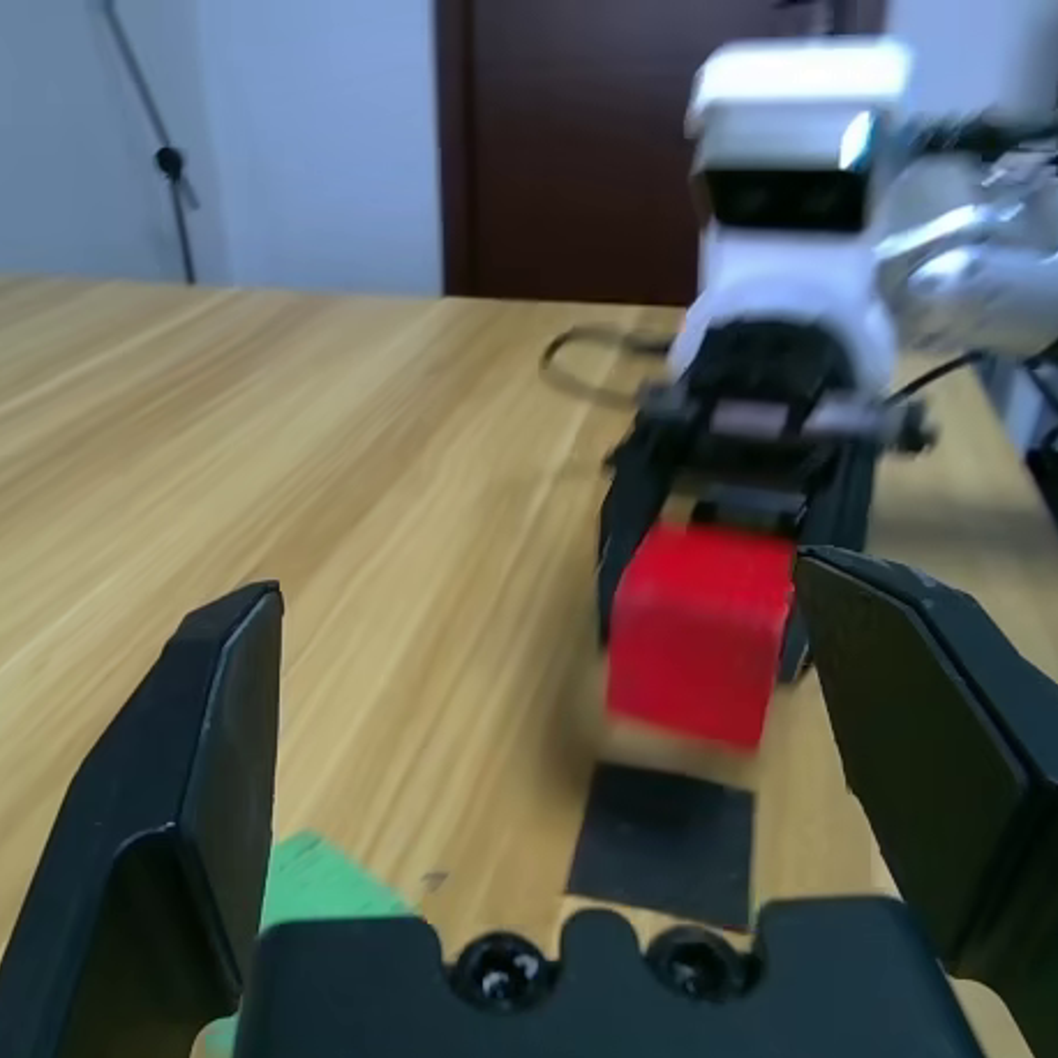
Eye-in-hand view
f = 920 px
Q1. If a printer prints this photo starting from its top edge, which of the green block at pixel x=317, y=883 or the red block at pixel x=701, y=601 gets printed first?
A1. The red block

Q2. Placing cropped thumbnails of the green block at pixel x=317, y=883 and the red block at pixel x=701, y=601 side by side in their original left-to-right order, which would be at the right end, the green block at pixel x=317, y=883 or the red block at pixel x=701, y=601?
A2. The red block

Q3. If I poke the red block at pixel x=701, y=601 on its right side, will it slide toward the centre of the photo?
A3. Yes

